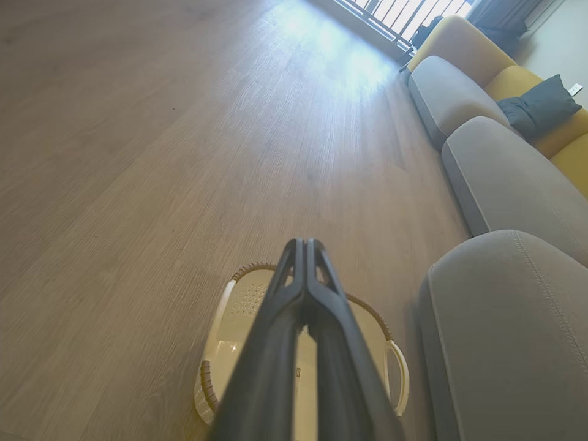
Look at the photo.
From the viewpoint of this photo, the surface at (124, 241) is 0.56 m away.
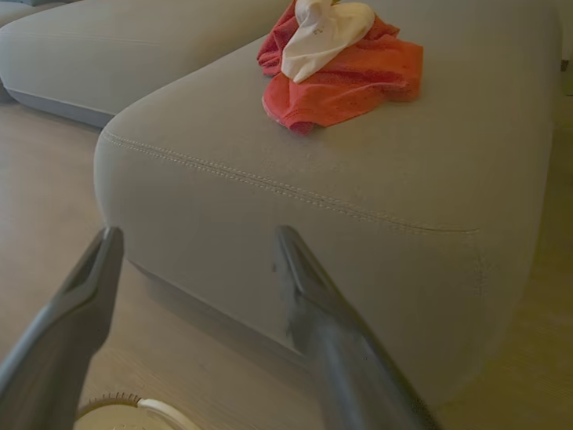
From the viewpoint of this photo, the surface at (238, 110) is 0.48 m away.
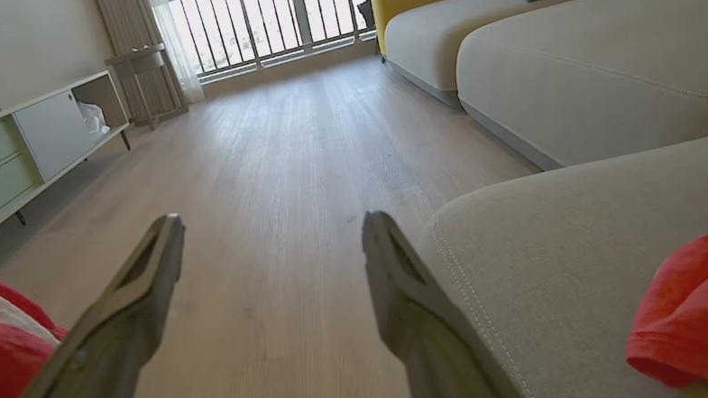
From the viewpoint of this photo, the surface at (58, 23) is 2.35 m away.
